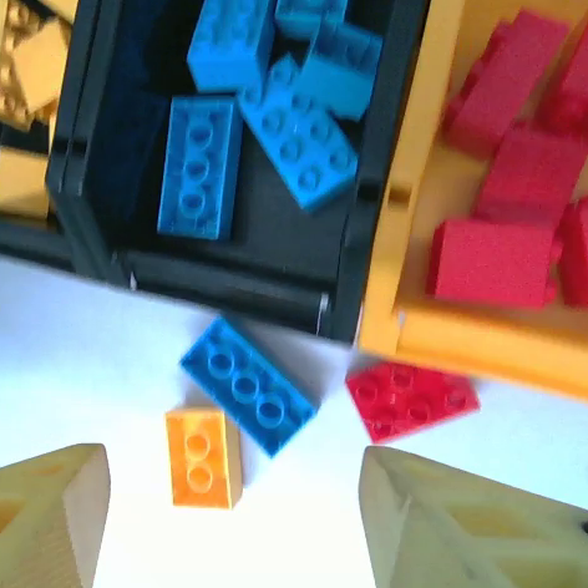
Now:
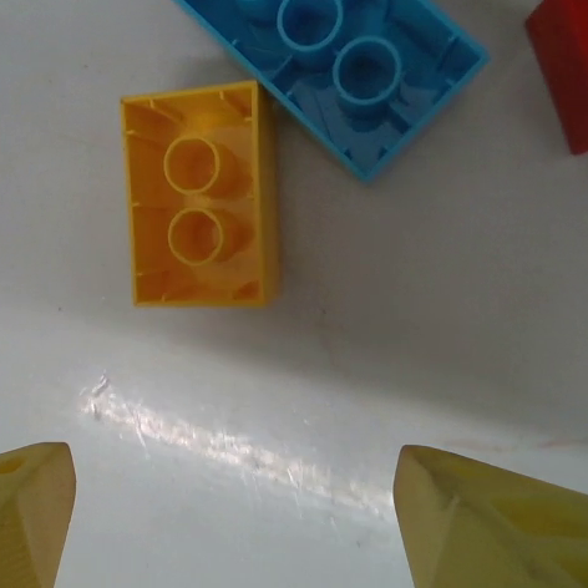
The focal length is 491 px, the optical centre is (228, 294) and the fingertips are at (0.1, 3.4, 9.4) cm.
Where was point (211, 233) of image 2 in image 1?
[206, 476]
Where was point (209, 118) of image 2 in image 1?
[204, 426]
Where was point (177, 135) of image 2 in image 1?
[190, 432]
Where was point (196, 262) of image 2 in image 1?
[199, 492]
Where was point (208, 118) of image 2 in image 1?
[203, 426]
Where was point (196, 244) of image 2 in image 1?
[199, 480]
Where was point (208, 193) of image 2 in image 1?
[205, 458]
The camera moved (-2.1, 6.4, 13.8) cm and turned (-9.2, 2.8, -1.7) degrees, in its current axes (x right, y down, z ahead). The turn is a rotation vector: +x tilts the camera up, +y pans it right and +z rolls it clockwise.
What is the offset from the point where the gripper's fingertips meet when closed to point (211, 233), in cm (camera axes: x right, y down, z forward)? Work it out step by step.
In image 1: (206, 476)
Lens distortion: small
Without the rotation = (206, 476) rotated by (9.2, -2.8, 1.7) degrees = (179, 390)
Disparity in y = 390 - 233 = 157 px
Pixels from centre = 390 - 294 = 96 px
Depth = (focal length × move down - pixels from centre × move ahead) / disparity = (491 × 6.4 - 96 × 13.8) / 157 = (3142.4 - 1324.8) / 157 = 1817.6 / 157 = 11.6 cm
Right of the camera = (x - centre x) × depth / focal length = (211 - 228) × 11.6 / 491 = -0.4 cm
Down from the camera = (y - centre y) × depth / focal length = (233 - 294) × 11.6 / 491 = -1.4 cm
Offset = (right, down, depth) - fingertips = (-0.4, -1.4, 11.6) - (0.1, 3.4, 9.4) = (-0.5, -4.8, 2.2) cm
Would the fingertips close on that exact spot? no
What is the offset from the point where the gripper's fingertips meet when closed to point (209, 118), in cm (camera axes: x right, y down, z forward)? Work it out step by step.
In image 1: (204, 426)
Lens distortion: small
Without the rotation = (204, 426) rotated by (9.2, -2.8, 1.7) degrees = (178, 344)
Disparity in y = 344 - 118 = 226 px
Pixels from centre = 344 - 294 = 50 px
Depth = (focal length × move down - pixels from centre × move ahead) / disparity = (491 × 6.4 - 50 × 13.8) / 226 = (3142.4 - 690) / 226 = 2452.4 / 226 = 10.9 cm
Right of the camera = (x - centre x) × depth / focal length = (209 - 228) × 10.9 / 491 = -0.4 cm
Down from the camera = (y - centre y) × depth / focal length = (118 - 294) × 10.9 / 491 = -3.9 cm
Offset = (right, down, depth) - fingertips = (-0.4, -3.9, 10.9) - (0.1, 3.4, 9.4) = (-0.5, -7.3, 1.5) cm
Would the fingertips close on that exact spot? no
